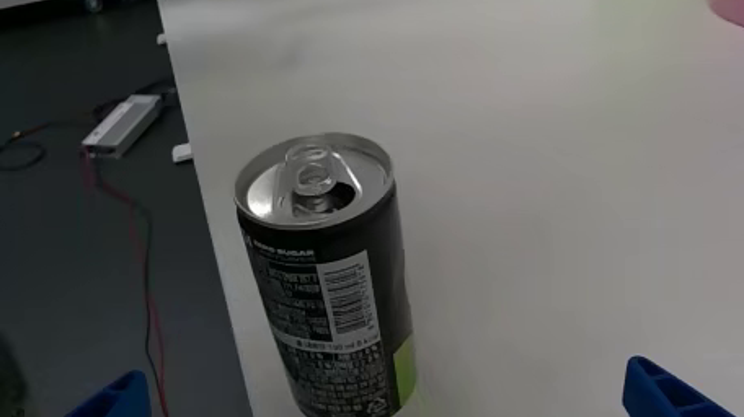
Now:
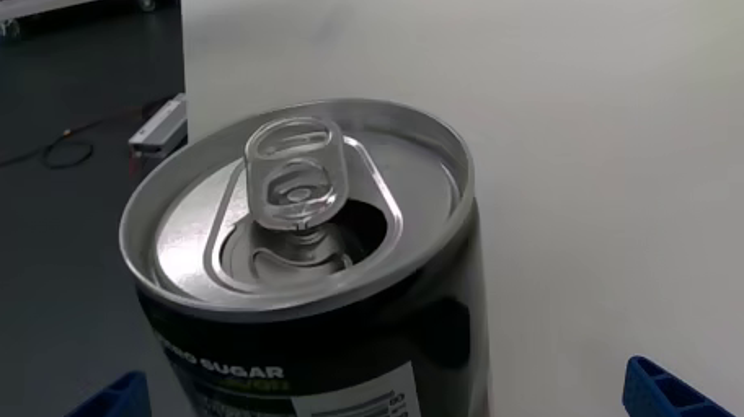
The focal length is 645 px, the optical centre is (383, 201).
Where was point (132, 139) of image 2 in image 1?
[86, 140]
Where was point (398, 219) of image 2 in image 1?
[360, 190]
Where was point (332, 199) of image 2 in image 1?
[329, 181]
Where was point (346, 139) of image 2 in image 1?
[333, 153]
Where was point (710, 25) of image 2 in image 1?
[582, 58]
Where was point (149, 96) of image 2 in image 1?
[100, 98]
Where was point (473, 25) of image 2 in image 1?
[408, 55]
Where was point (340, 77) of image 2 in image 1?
[305, 97]
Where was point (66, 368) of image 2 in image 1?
[31, 362]
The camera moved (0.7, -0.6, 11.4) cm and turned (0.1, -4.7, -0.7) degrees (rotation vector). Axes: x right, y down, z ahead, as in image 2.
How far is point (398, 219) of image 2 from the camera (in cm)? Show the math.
Match in image 1: (360, 190)
Lens distortion: small
With the camera's turn undone = (360, 190) rotated by (-0.1, 4.7, 0.7) degrees = (413, 191)
Shift in y = 191 - 219 = -28 px
Pixels from centre = 191 - 201 = -10 px
Depth = (focal length × move down - pixels from centre × move ahead) / shift = (645 × (-0.6) - (-10) × 11.4) / (-28) = (-387 - (-114)) / (-28) = -273 / (-28) = 9.8 cm
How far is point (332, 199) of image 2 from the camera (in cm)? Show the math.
Match in image 1: (329, 181)
Lens distortion: small
With the camera's turn undone = (329, 181) rotated by (-0.1, 4.7, 0.7) degrees = (382, 182)
Shift in x = 382 - 332 = 50 px
Pixels from centre = 382 - 383 = -1 px
Depth = (focal length × move right - pixels from centre × move ahead) / shift = (645 × 0.7 - (-1) × 11.4) / 50 = (451.5 - (-11.4)) / 50 = 462.9 / 50 = 9.3 cm
